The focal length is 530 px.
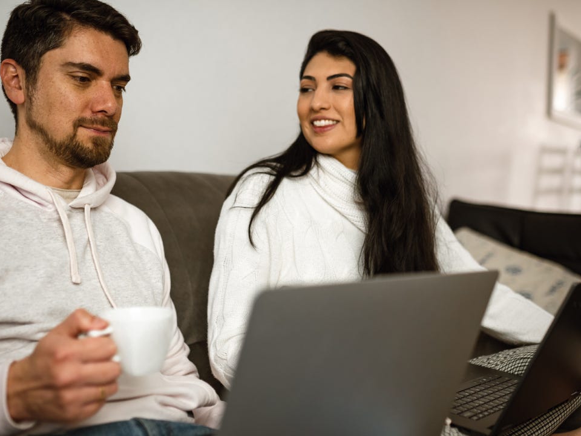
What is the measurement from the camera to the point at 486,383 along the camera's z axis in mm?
1154

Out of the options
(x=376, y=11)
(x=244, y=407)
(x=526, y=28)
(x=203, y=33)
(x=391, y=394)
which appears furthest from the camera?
(x=526, y=28)

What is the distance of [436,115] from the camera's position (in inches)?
115

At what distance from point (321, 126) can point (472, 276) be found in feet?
2.87

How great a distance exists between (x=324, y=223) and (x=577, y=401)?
27.9 inches

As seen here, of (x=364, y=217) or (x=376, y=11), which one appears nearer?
(x=364, y=217)

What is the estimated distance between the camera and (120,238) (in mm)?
1174

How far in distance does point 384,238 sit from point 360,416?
81 cm

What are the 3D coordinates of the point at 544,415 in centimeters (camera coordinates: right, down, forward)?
(49, 38, 102)

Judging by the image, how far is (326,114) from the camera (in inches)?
56.7

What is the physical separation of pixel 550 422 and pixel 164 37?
145cm

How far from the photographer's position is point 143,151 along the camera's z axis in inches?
66.1

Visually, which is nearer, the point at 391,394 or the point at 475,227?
the point at 391,394

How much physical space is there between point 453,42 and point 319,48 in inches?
71.2

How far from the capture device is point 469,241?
2444 millimetres

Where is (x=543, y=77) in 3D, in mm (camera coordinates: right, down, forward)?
(1862, -1033, 3911)

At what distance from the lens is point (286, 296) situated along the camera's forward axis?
525 millimetres

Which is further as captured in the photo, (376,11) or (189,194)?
(376,11)

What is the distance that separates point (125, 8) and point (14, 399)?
118 cm

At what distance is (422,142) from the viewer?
2.83 meters

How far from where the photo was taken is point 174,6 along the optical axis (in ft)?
5.50

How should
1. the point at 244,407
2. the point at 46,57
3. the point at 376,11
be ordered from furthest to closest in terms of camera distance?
1. the point at 376,11
2. the point at 46,57
3. the point at 244,407

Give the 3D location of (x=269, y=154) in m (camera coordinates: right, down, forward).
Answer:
(-0.08, -0.25, 2.08)
